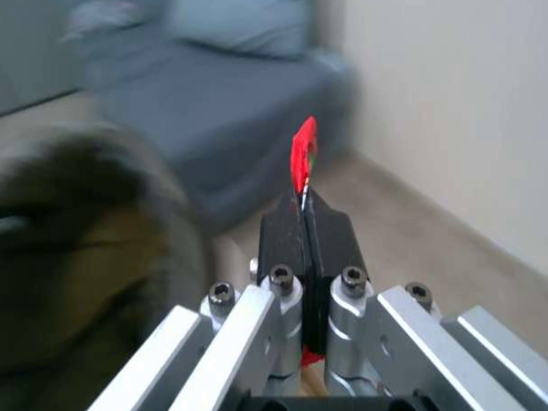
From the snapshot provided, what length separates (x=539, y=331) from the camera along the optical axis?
47.6 centimetres

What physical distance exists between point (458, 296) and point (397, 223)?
0.423 feet

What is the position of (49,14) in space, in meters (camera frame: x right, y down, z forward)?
(-0.494, -0.315, 0.646)

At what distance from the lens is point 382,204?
0.548m

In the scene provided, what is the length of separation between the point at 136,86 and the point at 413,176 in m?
0.570

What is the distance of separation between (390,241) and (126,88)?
0.547 metres

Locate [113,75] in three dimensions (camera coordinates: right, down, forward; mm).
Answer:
(-325, -197, 596)

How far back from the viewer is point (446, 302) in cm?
47.3

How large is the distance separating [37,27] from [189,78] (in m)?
0.332

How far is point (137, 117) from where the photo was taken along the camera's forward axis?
0.559 m

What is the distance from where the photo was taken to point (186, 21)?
0.706m

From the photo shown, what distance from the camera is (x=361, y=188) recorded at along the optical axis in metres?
0.558

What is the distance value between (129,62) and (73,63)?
0.350 feet

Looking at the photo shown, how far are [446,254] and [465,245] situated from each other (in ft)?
0.152

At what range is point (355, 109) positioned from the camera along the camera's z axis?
2.182ft

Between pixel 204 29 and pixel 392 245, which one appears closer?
pixel 392 245

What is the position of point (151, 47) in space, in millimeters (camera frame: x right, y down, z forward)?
(-269, -260, 647)

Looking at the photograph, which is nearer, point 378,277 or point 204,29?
point 378,277

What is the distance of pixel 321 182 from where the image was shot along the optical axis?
553mm

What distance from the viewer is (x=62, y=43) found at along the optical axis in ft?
2.017
